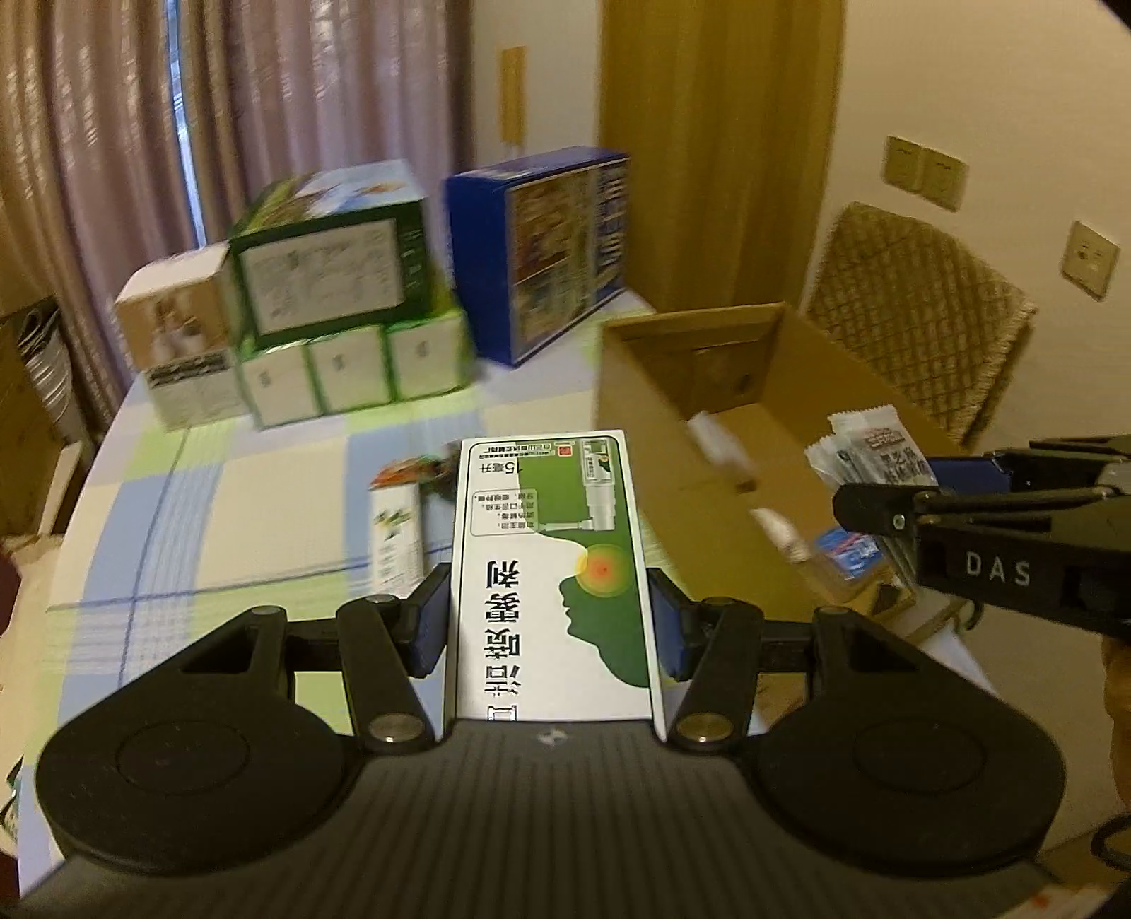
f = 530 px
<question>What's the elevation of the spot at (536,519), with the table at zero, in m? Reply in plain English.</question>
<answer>It's 0.233 metres up.</answer>
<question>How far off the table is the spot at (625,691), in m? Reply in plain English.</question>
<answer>Its height is 0.227 metres.</answer>
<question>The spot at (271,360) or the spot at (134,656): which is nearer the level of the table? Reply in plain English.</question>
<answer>It's the spot at (134,656).</answer>
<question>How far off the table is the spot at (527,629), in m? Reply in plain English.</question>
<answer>It's 0.228 metres up.</answer>
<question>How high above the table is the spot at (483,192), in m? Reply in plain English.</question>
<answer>It's 0.215 metres up.</answer>
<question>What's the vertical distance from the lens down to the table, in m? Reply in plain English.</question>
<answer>The camera is at 0.350 metres.</answer>
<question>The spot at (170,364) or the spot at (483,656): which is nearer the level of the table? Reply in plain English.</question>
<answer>It's the spot at (170,364).</answer>
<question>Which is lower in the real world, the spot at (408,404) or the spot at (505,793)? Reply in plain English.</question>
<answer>The spot at (408,404) is lower.</answer>
